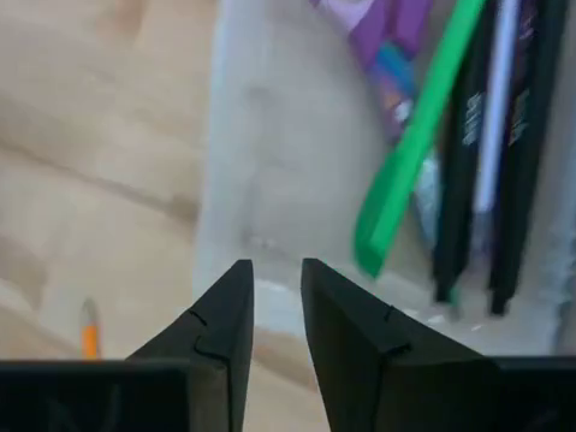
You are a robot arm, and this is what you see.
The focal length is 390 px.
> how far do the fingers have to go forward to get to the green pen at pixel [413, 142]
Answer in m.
around 0.06 m
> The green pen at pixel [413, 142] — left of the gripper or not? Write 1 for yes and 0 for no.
0
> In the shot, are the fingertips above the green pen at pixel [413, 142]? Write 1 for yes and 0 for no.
0
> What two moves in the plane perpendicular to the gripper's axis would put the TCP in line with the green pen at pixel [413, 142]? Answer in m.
0.06 m right; 0.03 m up
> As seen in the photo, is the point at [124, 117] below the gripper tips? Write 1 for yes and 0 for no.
0
